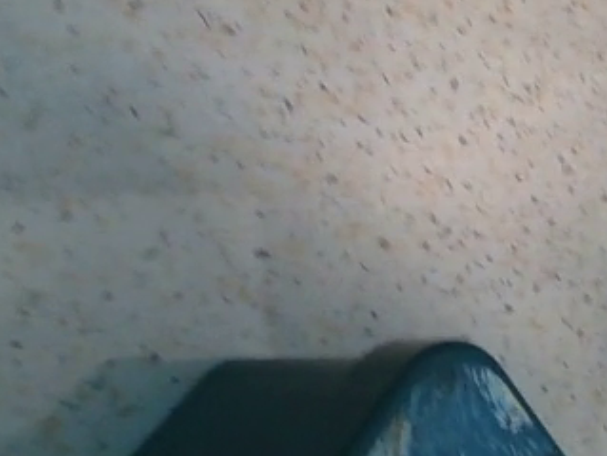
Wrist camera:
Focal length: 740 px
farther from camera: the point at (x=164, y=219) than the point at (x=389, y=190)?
No.
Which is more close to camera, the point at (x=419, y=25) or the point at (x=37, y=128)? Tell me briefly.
Should be the point at (x=37, y=128).
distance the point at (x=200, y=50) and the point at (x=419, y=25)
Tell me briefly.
Around 3.0 inches, point to point.
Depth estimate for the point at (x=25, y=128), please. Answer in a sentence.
Its depth is about 6.3 inches.
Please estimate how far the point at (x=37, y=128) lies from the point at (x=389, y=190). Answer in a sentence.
It's about 3.8 inches.
